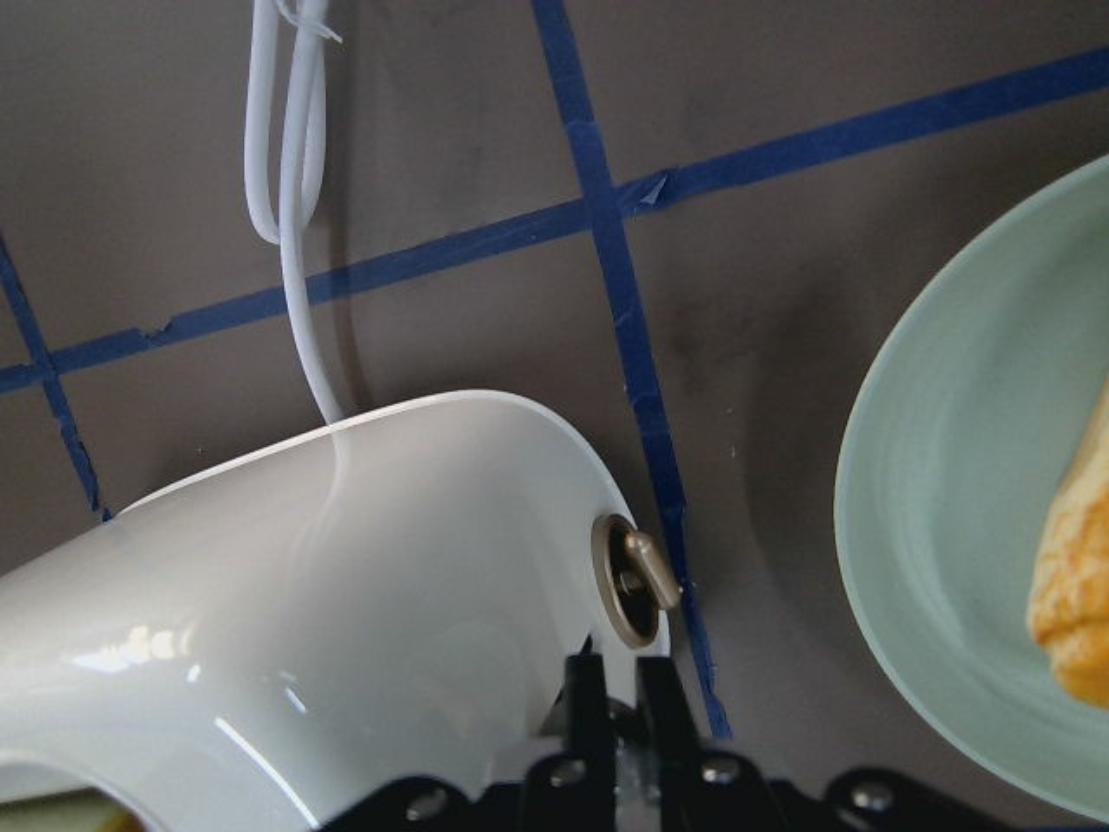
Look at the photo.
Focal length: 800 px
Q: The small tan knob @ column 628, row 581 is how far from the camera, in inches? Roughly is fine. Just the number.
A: 9
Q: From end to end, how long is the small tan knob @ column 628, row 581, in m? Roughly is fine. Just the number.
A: 0.04
